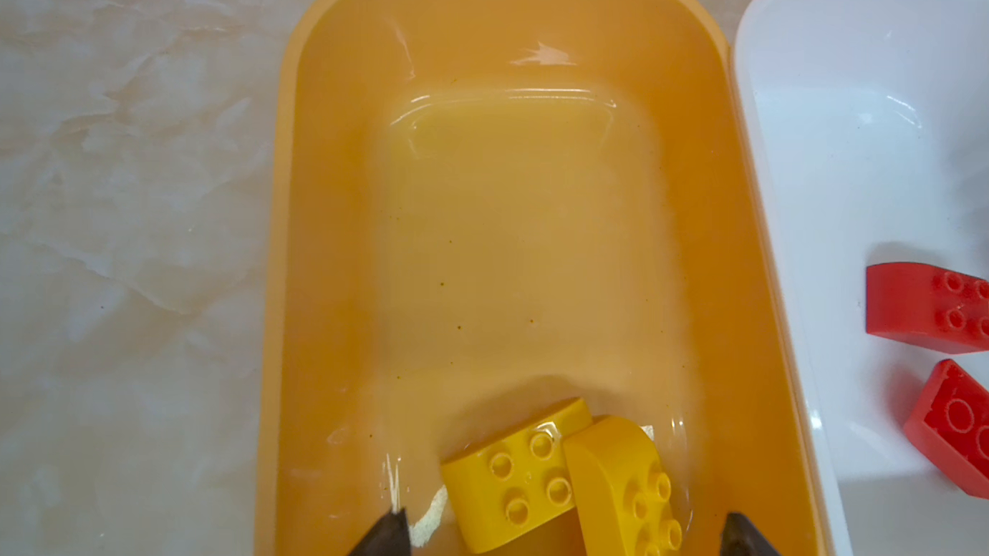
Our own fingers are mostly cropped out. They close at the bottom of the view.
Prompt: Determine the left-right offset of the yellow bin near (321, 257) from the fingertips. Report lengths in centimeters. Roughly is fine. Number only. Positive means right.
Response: -8

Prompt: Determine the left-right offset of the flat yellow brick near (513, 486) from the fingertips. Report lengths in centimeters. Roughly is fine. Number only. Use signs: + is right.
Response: -2

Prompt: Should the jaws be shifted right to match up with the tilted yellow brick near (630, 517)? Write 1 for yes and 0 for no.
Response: 1

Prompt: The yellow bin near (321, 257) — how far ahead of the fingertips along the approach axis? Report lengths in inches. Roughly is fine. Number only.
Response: 4

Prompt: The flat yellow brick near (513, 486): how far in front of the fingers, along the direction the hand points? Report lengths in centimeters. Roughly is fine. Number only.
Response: 6

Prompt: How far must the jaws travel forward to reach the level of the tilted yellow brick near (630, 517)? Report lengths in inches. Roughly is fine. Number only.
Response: 2

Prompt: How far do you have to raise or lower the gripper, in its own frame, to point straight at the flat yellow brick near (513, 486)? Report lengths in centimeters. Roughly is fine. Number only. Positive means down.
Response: 6

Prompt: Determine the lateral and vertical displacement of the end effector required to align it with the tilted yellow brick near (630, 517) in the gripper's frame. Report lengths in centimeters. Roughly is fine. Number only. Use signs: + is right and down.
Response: 2, 6

